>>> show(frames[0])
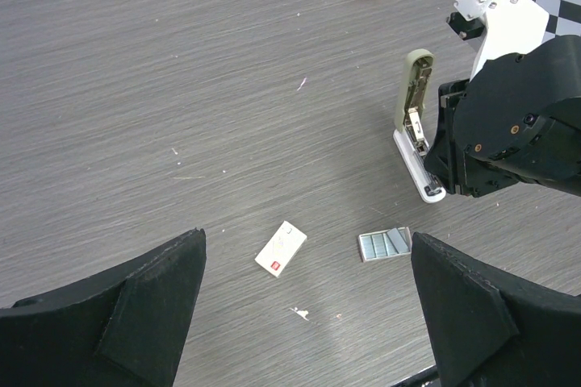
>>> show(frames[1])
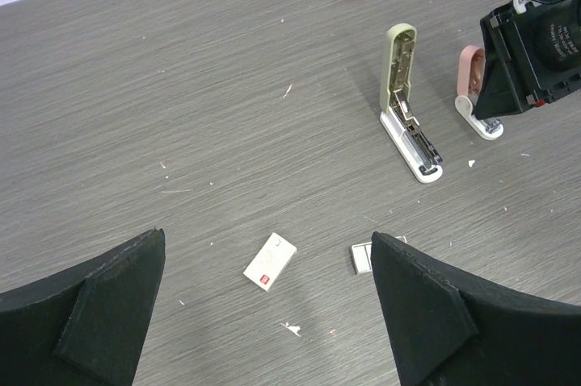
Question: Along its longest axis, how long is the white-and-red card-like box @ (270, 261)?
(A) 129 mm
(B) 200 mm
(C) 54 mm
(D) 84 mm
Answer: C

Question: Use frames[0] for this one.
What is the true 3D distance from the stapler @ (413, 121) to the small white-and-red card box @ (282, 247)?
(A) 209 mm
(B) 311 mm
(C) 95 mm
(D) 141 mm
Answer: A

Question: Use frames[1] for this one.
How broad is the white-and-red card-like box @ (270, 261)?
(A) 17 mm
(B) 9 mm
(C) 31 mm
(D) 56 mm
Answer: C

